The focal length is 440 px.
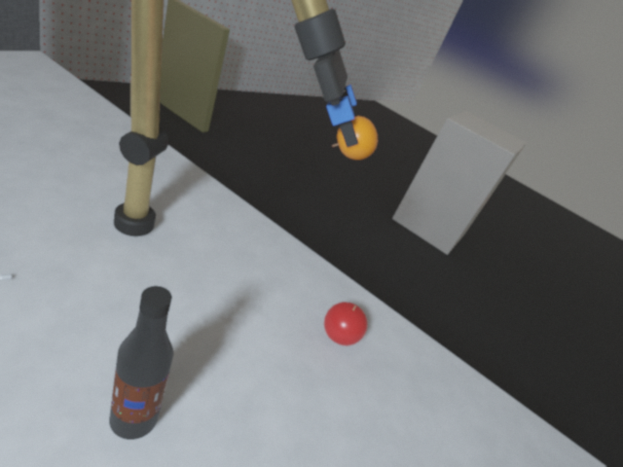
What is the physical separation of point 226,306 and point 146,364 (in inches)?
11.95

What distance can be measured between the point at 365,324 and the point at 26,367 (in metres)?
0.51

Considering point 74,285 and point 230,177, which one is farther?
point 230,177

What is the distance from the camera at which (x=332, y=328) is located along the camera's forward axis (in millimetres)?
754

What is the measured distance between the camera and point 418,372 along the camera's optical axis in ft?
2.63

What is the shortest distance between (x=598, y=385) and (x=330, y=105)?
2544mm

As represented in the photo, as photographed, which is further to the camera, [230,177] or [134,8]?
[230,177]

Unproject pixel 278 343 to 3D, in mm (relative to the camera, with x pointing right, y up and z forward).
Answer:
(-56, -188, 745)

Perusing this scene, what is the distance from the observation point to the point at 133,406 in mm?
504

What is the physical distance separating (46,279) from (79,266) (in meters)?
0.06

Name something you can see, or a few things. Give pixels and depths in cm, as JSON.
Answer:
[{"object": "bottle", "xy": [142, 368], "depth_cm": 46.8}]

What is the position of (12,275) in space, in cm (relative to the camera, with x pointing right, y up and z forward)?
(-45.8, -6.5, 66.9)

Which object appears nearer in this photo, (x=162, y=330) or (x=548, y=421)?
(x=162, y=330)

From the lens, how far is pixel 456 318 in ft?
7.91

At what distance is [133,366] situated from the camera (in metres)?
0.47

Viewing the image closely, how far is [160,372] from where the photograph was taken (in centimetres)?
48.1

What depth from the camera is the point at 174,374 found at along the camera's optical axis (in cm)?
63.8

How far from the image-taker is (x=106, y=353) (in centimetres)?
62.7
